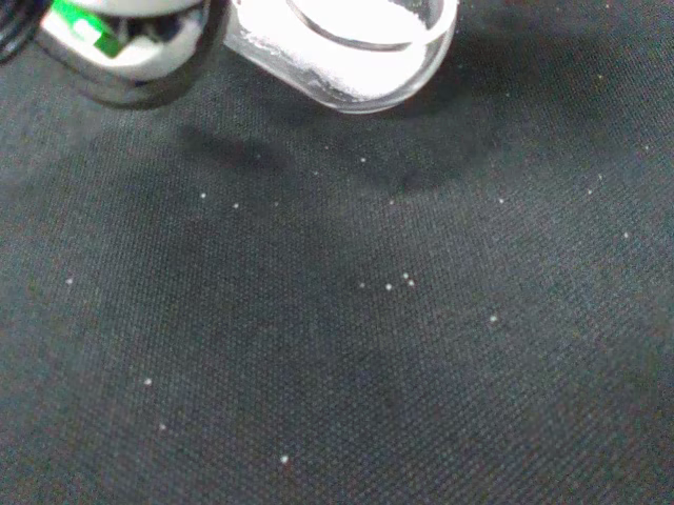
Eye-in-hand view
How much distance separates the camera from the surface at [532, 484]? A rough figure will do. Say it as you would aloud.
Eight centimetres.
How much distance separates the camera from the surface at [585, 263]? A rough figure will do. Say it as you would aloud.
Ten centimetres.
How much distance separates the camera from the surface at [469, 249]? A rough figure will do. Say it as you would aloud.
Ten centimetres.
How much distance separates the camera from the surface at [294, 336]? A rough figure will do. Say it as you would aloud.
Nine centimetres.
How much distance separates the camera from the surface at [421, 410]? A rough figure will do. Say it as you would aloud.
Eight centimetres.
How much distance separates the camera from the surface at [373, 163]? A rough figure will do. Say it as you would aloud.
Twelve centimetres.
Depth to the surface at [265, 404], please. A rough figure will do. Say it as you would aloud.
Nine centimetres.
